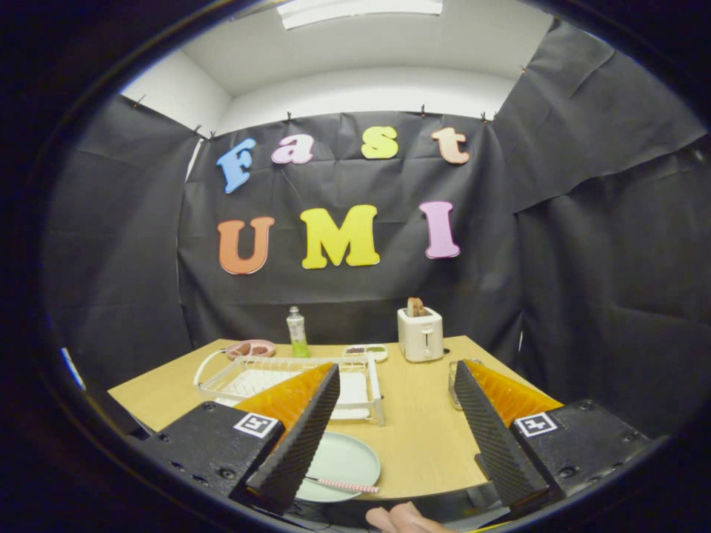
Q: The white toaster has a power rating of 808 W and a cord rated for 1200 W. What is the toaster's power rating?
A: The toaster's power rating is 808 W.
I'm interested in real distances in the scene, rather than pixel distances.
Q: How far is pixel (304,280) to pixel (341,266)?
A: My estimate is 190 mm.
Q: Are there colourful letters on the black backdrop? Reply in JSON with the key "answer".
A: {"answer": "yes"}
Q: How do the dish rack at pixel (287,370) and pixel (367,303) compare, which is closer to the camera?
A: The dish rack at pixel (287,370), I think.
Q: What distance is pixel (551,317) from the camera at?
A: Somewhere near 726 mm.
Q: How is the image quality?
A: Brightly lit, fisheye view with dark edges
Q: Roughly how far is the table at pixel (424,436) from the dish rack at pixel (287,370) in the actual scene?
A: Around 485 mm, point to point.
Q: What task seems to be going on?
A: A two-jawed gripper seems to be about to handle kitchen items on a table, perhaps the plate or utensil.
